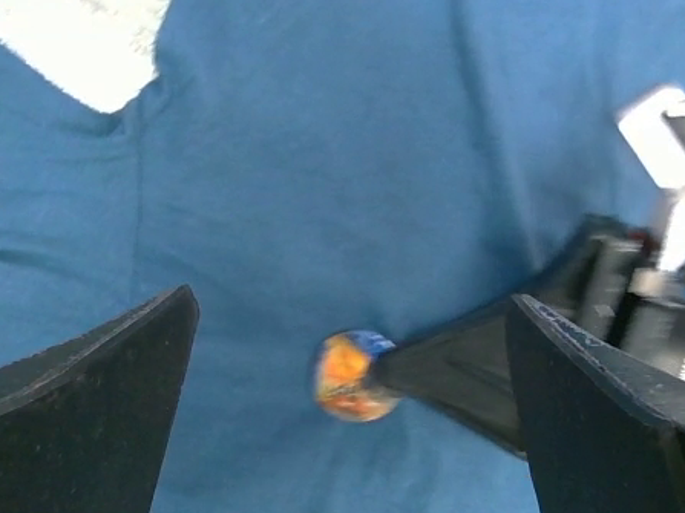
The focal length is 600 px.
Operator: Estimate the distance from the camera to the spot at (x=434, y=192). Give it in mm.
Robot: 292
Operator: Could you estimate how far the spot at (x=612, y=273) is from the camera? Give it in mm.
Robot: 220
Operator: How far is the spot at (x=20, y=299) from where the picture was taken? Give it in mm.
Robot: 235
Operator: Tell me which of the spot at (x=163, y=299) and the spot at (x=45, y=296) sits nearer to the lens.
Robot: spot at (x=163, y=299)
